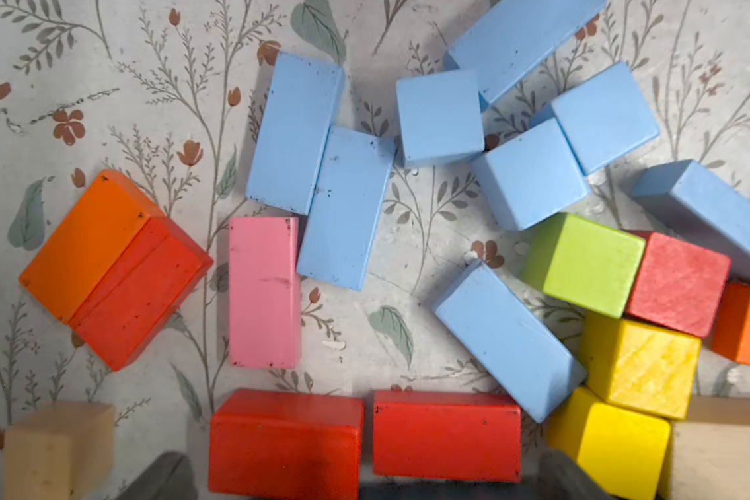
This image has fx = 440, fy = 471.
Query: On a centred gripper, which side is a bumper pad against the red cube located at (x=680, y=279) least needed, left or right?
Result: left
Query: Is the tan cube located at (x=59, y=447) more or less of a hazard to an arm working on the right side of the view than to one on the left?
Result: less
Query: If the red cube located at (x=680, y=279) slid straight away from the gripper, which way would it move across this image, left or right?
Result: right
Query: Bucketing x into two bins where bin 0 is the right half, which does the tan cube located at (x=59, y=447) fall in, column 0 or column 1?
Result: column 1
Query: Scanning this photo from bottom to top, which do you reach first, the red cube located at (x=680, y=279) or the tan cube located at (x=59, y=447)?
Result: the tan cube
